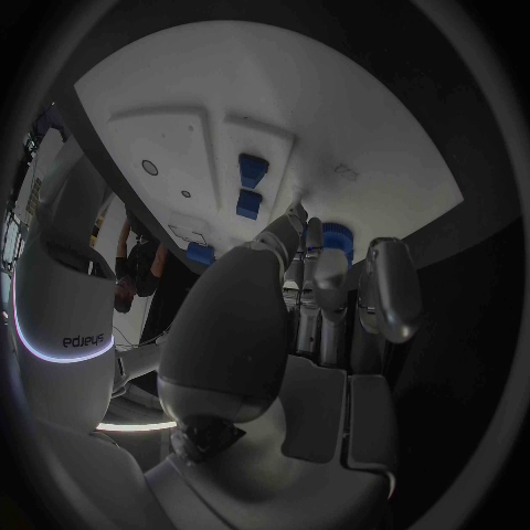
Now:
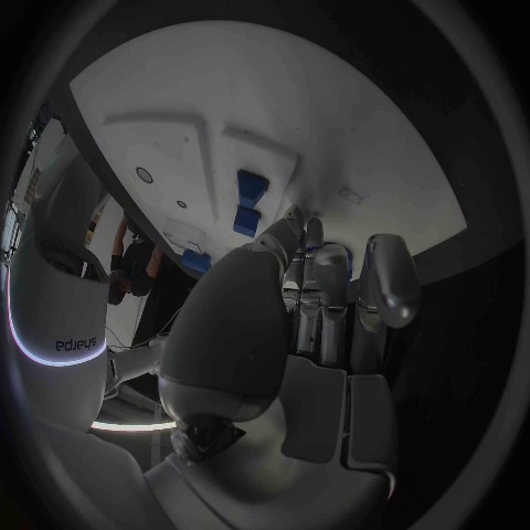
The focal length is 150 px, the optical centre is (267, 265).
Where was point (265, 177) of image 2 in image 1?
[265, 158]
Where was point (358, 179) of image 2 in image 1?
[352, 156]
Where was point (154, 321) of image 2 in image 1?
[160, 320]
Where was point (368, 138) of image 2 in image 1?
[358, 116]
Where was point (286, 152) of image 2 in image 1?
[283, 134]
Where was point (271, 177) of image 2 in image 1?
[270, 158]
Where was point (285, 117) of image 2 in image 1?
[281, 102]
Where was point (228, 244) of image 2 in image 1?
[230, 233]
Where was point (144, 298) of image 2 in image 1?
[149, 298]
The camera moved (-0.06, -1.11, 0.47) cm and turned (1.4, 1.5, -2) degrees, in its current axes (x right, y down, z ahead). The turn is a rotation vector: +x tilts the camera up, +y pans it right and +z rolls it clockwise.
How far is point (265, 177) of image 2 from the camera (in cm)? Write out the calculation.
In image 1: (265, 158)
Lens distortion: too large to triangulate
Depth by eye ≈ 9.4 cm
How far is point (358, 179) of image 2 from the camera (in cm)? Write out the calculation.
In image 1: (352, 156)
Lens distortion: too large to triangulate
Depth by eye ≈ 8.1 cm
